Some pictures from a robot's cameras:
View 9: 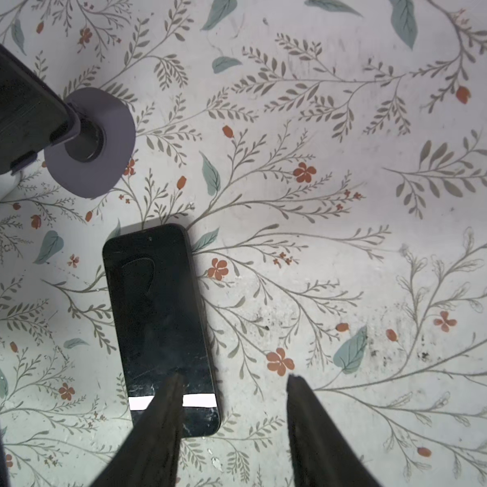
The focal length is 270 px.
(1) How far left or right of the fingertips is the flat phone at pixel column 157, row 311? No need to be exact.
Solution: left 6 cm
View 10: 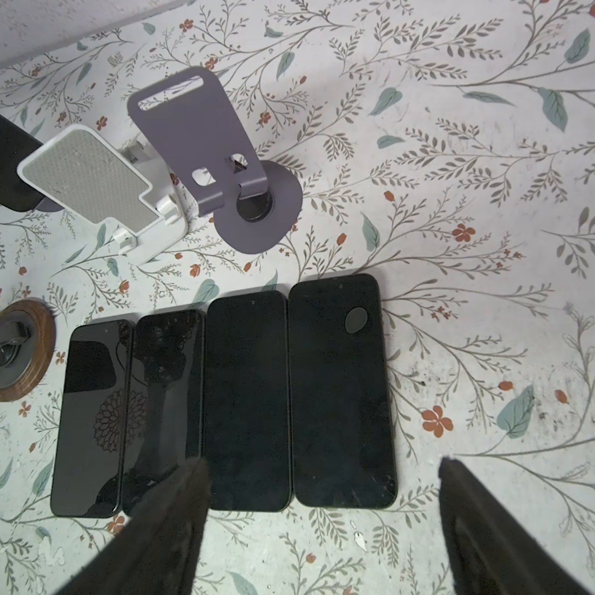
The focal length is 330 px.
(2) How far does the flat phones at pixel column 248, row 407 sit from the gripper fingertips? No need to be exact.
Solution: 17 cm
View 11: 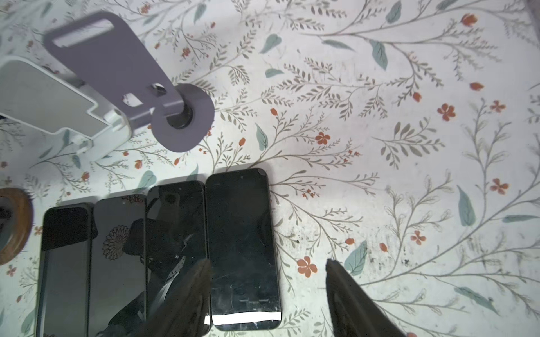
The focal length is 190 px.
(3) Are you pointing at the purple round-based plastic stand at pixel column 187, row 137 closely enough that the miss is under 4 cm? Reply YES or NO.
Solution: NO
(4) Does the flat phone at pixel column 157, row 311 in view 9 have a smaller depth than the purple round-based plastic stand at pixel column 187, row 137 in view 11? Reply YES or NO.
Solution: YES
